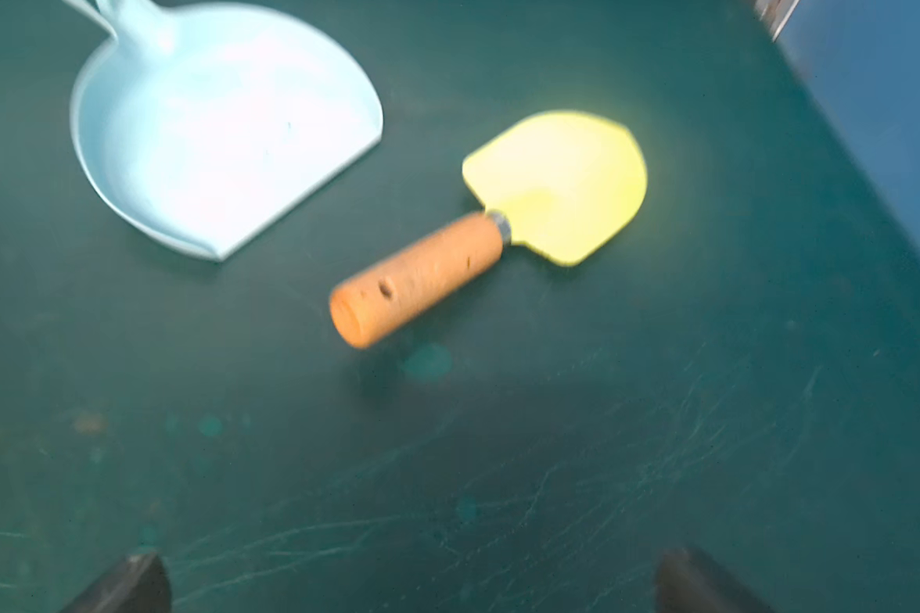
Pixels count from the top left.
<question>Before grasping the pale blue dustpan, does the gripper need to go left?</question>
<answer>Yes</answer>
<question>Could you tell me how far to the left or right the small wooden-handled shovel is from the fingers? Use a full sentence.</question>
<answer>The TCP must translate sideways to align with the small wooden-handled shovel, by 0.027m to the right.</answer>
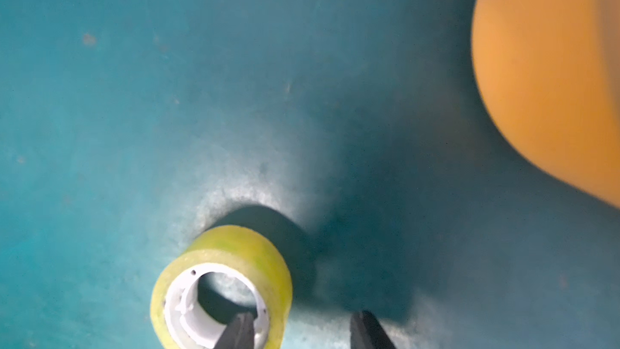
<question>Before grasping the tape @ (241, 252), does the gripper need to go left?</question>
<answer>Yes</answer>
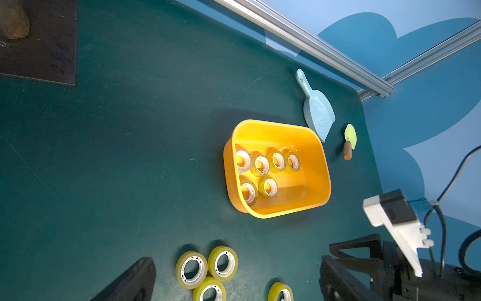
<question>Before grasping the dark base plate @ (38, 52), does the gripper need to go left?</question>
<answer>Yes</answer>
